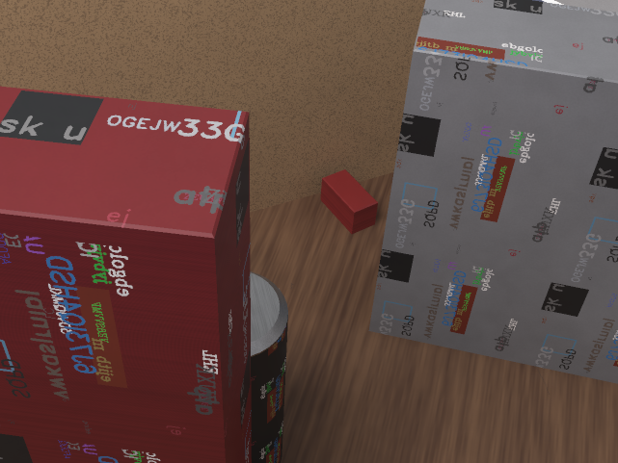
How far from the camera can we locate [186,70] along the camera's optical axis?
1.631 feet

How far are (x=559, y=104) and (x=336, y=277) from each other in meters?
0.226

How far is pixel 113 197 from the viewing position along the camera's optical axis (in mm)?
214

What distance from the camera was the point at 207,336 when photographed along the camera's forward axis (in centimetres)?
23.6

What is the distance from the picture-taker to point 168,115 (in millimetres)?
239

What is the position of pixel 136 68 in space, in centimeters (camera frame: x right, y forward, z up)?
(-10.3, 48.1, 9.7)

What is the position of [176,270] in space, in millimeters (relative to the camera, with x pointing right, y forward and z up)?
(-35, 216, -10)

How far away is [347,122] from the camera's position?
1.928ft

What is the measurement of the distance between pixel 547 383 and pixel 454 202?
0.488 ft

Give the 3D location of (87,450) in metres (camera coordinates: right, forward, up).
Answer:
(-0.080, 0.292, -0.079)

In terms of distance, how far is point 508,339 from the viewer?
0.508 meters

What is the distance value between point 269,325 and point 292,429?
0.452 ft

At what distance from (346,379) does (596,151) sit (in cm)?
20.6

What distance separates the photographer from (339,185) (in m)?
0.598

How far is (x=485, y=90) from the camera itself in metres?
0.388

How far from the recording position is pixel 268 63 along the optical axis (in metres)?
0.520
